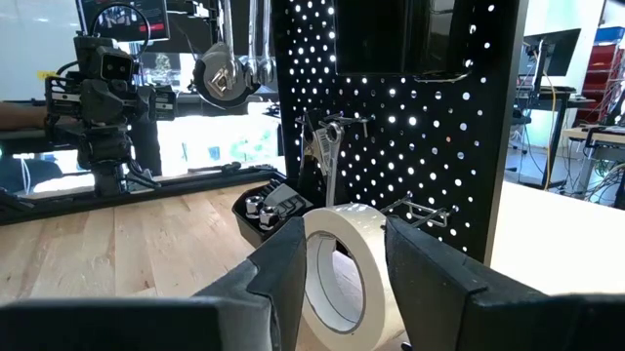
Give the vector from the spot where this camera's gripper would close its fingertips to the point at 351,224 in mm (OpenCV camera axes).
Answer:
(13, 16, 119)

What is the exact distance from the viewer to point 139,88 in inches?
20.66

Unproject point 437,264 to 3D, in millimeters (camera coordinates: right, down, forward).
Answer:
(26, 20, 70)

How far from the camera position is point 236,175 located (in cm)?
82.0

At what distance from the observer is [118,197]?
65.0cm

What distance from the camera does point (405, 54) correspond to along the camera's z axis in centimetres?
20.6

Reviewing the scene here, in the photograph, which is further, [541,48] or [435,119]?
[541,48]

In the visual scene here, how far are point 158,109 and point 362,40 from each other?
457 mm

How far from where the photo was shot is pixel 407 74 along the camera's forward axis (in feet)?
0.69

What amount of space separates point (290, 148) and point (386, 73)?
0.26 meters

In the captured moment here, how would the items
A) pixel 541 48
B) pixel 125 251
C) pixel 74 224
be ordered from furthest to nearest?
pixel 541 48
pixel 74 224
pixel 125 251

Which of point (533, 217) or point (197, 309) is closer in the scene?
point (197, 309)

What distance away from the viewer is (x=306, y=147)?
1.220ft

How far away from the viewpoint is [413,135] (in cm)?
30.8

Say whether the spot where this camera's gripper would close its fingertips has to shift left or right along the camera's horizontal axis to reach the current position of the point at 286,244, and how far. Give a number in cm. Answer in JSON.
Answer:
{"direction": "left", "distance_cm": 1.9}

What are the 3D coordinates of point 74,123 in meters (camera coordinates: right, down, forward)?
(-0.463, -0.102, 0.596)

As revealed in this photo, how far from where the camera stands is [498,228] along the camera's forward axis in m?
0.55

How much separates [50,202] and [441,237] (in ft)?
2.31

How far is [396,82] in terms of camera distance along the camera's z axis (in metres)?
0.31

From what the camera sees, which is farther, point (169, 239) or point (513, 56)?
point (169, 239)

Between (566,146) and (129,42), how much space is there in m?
3.56

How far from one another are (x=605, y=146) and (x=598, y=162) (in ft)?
1.22

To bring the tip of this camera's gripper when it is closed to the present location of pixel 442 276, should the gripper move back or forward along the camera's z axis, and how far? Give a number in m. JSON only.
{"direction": "back", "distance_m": 0.043}

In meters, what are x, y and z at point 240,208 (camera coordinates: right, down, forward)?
(-0.102, 0.042, 0.420)

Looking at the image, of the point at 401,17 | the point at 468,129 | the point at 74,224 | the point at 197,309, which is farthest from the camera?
the point at 74,224

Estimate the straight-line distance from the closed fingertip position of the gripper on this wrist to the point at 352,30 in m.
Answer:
0.17

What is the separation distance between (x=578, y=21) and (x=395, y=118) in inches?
171.47
